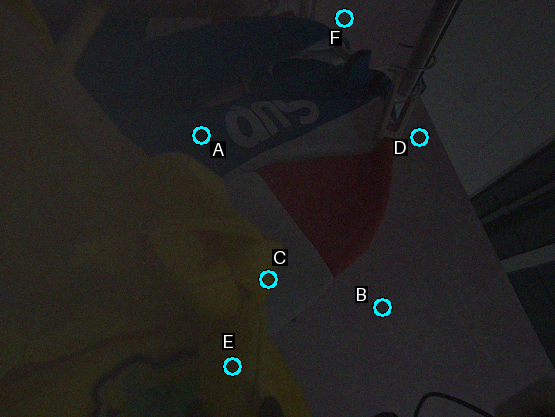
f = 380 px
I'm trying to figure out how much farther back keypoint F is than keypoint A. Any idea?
approx. 13.6 inches
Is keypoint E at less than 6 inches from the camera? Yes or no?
yes
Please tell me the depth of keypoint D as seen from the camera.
approx. 36.8 inches
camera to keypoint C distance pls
approx. 3.9 inches
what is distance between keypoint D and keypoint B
approx. 15.1 inches
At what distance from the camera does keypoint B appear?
approx. 32.8 inches
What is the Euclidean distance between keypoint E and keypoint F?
approx. 26.7 inches
